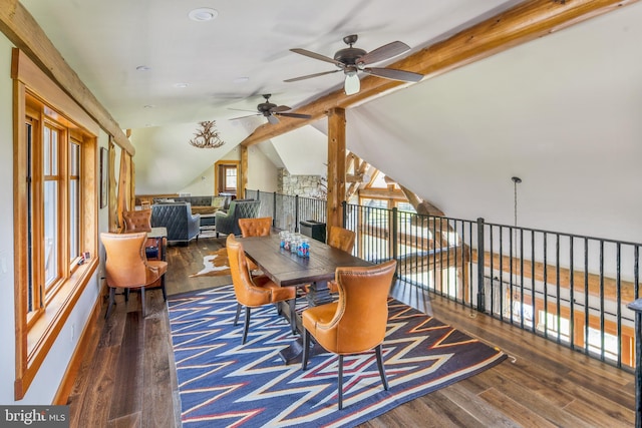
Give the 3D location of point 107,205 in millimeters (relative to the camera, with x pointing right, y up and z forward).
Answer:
(-2966, 112, 4875)

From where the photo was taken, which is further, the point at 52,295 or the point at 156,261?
the point at 156,261

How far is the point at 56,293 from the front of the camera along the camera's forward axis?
277 cm

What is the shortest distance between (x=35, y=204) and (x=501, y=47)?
3666mm

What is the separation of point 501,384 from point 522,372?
10.8 inches

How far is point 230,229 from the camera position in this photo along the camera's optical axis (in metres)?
8.19

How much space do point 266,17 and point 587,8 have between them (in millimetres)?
2101

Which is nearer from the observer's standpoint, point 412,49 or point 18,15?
point 18,15

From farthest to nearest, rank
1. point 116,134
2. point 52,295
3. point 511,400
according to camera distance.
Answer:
point 116,134 > point 52,295 > point 511,400

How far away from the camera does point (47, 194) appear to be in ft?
9.43

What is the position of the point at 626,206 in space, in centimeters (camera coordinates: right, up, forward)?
(333, 8, 382)

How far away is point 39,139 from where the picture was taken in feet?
7.54

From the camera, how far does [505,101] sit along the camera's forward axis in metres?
3.56

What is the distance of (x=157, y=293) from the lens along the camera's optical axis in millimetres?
4500

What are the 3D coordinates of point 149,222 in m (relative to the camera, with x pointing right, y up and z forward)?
(-3.22, -0.15, 6.61)

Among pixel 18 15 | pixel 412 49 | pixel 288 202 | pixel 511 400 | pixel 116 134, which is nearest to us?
pixel 18 15

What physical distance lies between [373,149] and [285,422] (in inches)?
193

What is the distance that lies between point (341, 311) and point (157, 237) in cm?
329

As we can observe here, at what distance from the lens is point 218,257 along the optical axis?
6.52 metres

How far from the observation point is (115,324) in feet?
11.6

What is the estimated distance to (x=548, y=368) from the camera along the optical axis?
104 inches

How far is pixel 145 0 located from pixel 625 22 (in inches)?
118

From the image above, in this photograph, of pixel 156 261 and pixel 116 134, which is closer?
pixel 156 261
